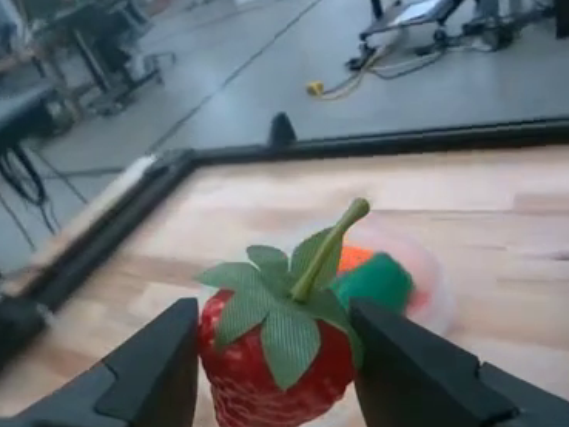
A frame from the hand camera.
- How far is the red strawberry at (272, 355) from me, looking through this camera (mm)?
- 90 millimeters
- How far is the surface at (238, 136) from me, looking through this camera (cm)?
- 306.7 centimeters
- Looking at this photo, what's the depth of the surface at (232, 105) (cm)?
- 357.6 centimeters
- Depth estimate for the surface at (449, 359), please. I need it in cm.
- 7.7 centimeters
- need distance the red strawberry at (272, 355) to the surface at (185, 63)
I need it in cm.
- 511.1 centimeters
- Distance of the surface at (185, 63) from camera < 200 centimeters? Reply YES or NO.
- NO
